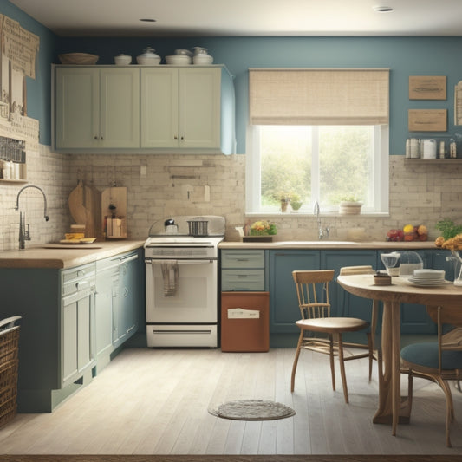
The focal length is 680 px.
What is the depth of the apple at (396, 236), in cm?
657.8
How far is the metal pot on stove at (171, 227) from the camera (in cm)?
673.4
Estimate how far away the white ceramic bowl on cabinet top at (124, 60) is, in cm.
644.1
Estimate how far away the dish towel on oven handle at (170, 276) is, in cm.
610.9
